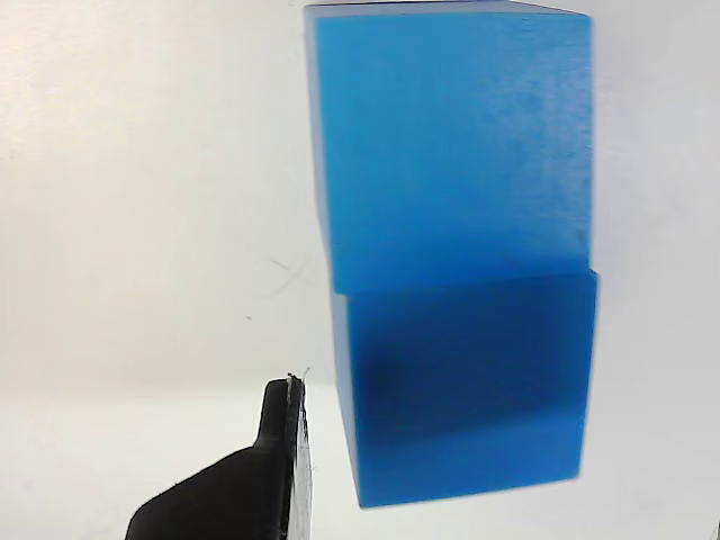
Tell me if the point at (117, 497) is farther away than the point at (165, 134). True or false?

true

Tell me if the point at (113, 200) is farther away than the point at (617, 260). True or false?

false

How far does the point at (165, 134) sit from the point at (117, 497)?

Around 118 millimeters.

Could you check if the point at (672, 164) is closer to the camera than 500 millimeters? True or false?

true

